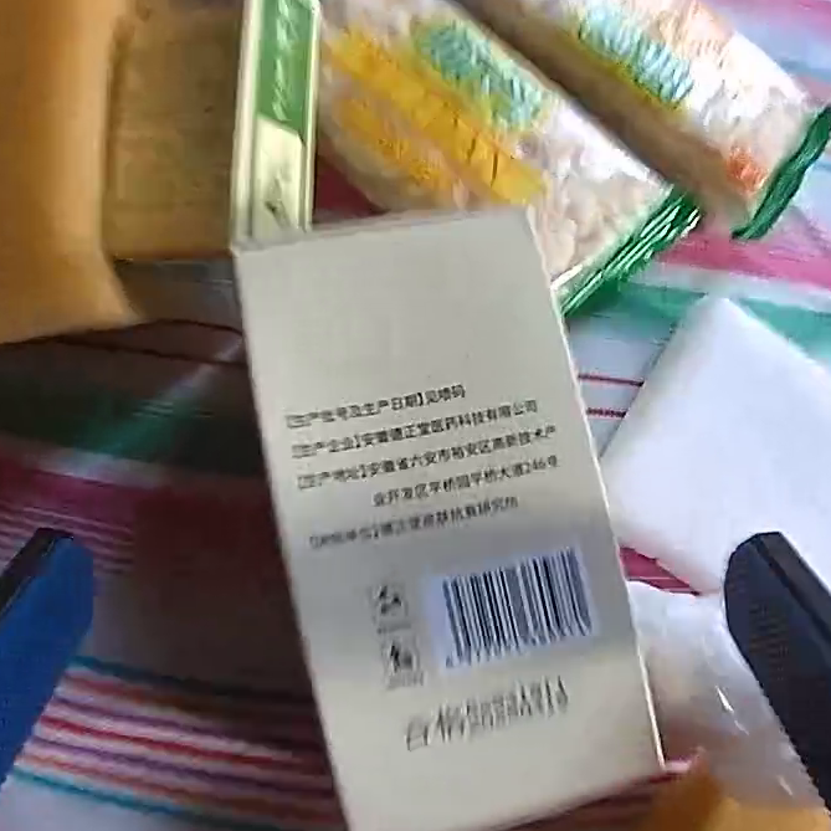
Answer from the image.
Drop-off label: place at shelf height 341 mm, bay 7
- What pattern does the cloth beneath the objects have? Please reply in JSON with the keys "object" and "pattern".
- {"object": "cloth", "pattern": "multicoloured stripes"}
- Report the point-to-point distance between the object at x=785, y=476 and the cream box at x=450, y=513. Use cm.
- Roughly 8.5 cm.
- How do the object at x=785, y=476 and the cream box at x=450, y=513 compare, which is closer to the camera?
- The cream box.
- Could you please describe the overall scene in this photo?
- A pale box printed with Chinese text and a barcode is in the middle, between the two dark-tipped blue jaws of a gripper. Around it on a colourful striped cloth are clear packets with green edges, a box with a green panel, a plain white object and something crinkly and translucent. The view is slightly blurred.
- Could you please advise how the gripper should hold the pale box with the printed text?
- Gently, by its two long sides.
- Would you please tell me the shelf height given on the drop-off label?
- The shelf height on the label is 341 mm.
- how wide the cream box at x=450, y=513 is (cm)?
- Roughly 4.9 cm.
